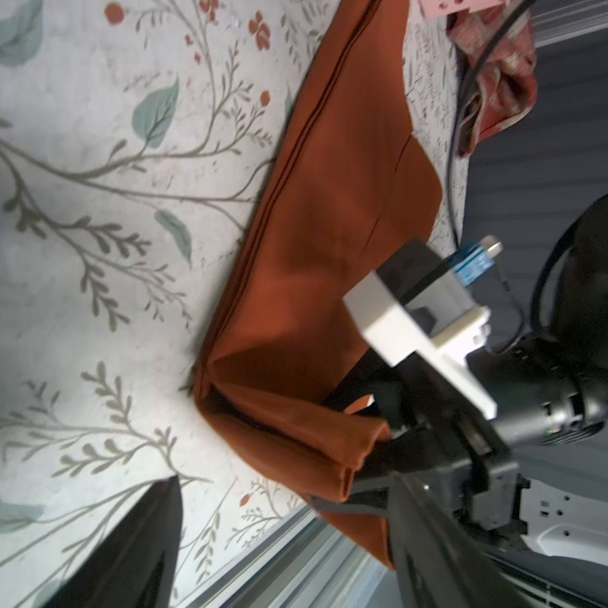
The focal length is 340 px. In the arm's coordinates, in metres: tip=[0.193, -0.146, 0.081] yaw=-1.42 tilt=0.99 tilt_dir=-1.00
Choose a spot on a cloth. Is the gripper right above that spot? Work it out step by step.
Cloth: pixel (350, 199)
Going straight down, the gripper lands at: (137, 425)
Gap right in the picture ≈ 0.176 m
Gap up in the picture ≈ 0.103 m
Picture right, in the arm's axes = (cos(yaw), sin(yaw)) = (cos(-1.42), sin(-1.42)) = (0.150, -0.989)
Picture up, in the arm's axes = (-sin(yaw), cos(yaw)) = (0.989, 0.150)
Move = gap right × picture right + gap up × picture up = 0.176 × (0.150, -0.989) + 0.103 × (0.989, 0.150) = (0.128, -0.159) m
New position = tip + move = (0.193, -0.146) + (0.128, -0.159) = (0.321, -0.305) m
Distance to move = √(0.128² + (-0.159)²) = 0.204 m
Lined up (within 0.02 m)? 0.204 ≥ 0.02, so no
